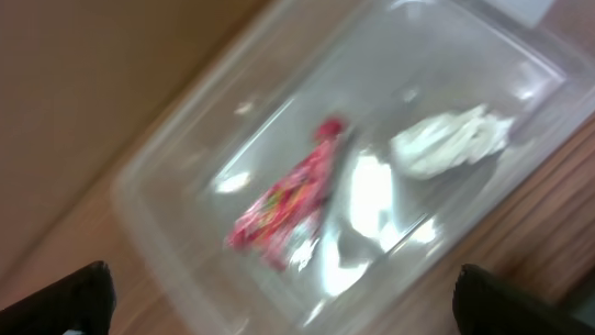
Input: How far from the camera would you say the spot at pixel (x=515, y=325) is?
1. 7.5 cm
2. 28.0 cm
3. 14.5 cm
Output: 1
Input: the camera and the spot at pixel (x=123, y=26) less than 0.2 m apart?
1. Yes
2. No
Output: 2
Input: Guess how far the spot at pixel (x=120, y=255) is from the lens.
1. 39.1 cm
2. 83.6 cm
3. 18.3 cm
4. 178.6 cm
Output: 1
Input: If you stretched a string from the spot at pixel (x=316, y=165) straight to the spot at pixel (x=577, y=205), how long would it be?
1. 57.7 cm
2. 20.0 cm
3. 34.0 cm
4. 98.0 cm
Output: 2
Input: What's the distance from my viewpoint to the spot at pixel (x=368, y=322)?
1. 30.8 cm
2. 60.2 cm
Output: 1
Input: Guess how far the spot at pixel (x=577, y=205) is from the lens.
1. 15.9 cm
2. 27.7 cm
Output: 2
